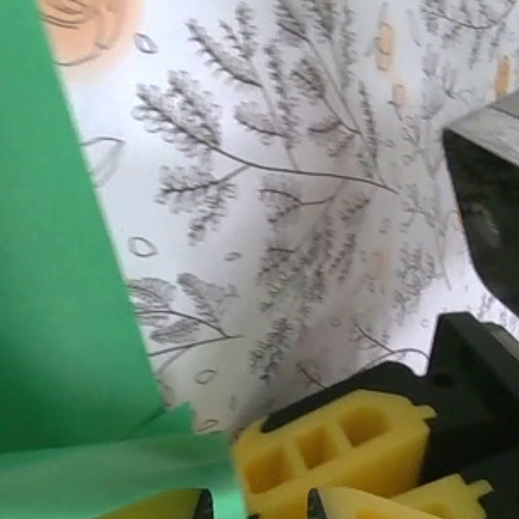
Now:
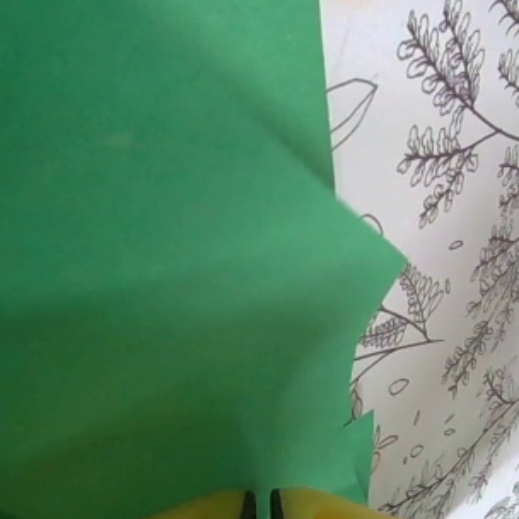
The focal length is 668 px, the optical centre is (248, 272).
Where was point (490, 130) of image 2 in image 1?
[242, 164]
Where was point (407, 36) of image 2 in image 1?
[139, 102]
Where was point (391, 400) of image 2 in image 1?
[202, 388]
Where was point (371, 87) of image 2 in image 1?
[117, 143]
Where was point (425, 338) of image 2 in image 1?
[223, 335]
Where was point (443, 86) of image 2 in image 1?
[184, 135]
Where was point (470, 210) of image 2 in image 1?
[239, 228]
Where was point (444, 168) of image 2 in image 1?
[203, 196]
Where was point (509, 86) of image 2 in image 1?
[250, 129]
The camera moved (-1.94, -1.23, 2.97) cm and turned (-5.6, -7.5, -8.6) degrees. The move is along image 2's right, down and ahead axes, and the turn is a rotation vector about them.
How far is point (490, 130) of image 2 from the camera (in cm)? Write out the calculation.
Match in image 1: (242, 164)
Lens distortion: small
With the camera's turn undone = (242, 164) rotated by (5.6, 7.5, 8.6) degrees = (352, 102)
Disparity in x = 352 - 490 = -138 px
Pixels from centre = 352 - 248 = 104 px
Depth = (focal length * move right - pixels from centre * move ahead) / disparity = (668 * (-1.94) - 104 * 2.97) / (-138) = (-1295.92 - 308.88) / (-138) = -1604.8 / (-138) = 11.6 cm
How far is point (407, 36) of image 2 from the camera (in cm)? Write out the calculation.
Match in image 1: (139, 102)
Lens distortion: small
With the camera's turn undone = (139, 102) rotated by (5.6, 7.5, 8.6) degrees = (257, 25)
Disparity in x = 257 - 407 = -150 px
Pixels from centre = 257 - 248 = 9 px
Depth = (focal length * move right - pixels from centre * move ahead) / disparity = (668 * (-1.94) - 9 * 2.97) / (-150) = (-1295.92 - 26.73) / (-150) = -1322.65 / (-150) = 8.8 cm
